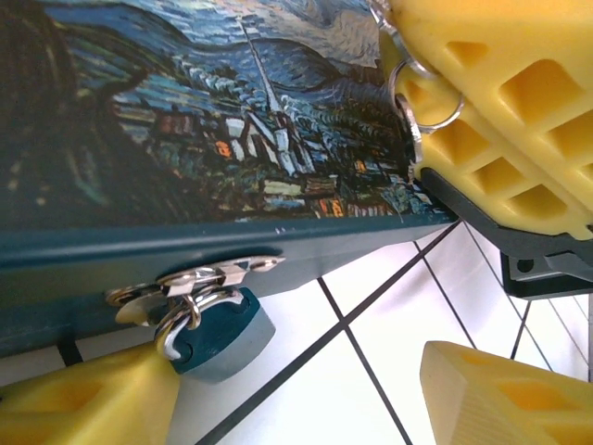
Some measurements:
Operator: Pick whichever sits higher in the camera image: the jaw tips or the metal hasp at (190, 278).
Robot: the metal hasp at (190, 278)
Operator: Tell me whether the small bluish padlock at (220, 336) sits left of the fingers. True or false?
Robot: true
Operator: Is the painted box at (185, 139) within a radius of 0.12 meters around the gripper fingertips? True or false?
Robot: true
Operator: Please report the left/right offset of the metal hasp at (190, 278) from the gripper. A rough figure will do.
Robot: left: 2 centimeters
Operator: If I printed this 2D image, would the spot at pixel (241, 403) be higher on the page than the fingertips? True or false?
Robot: false
